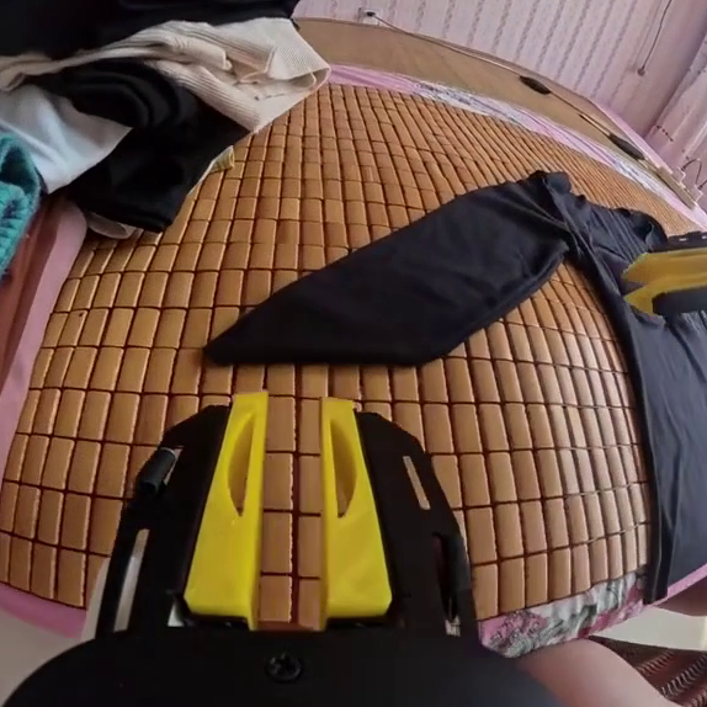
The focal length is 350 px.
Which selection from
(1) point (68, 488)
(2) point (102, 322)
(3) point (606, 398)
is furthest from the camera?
(3) point (606, 398)

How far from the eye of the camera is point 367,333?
29.0 centimetres

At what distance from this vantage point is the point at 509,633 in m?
0.206

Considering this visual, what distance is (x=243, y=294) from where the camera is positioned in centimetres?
29.2

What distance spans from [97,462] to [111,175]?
222 millimetres

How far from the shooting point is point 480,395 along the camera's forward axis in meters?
0.288

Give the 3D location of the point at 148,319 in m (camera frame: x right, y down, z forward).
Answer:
(-0.174, -0.033, 0.264)

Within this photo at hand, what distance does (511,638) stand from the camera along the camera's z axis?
0.206 meters

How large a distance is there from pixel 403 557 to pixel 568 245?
1.656 feet

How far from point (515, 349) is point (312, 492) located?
23.3 centimetres

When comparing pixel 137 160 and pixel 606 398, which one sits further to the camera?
pixel 606 398

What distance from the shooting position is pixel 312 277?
309 millimetres

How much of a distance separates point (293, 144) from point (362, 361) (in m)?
0.357

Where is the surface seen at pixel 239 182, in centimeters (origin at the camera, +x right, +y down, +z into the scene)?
(-13.1, -21.1, 38.2)

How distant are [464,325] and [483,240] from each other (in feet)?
0.461

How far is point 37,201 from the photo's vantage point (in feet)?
0.515

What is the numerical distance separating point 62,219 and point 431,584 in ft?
1.198

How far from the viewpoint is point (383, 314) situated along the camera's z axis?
30.4cm

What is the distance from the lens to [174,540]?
0.061m

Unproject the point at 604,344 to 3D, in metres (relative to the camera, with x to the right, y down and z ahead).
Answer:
(0.304, -0.019, 0.366)

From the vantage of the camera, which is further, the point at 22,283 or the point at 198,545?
the point at 22,283

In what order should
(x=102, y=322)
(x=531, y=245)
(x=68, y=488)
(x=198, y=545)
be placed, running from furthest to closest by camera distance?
1. (x=531, y=245)
2. (x=102, y=322)
3. (x=68, y=488)
4. (x=198, y=545)
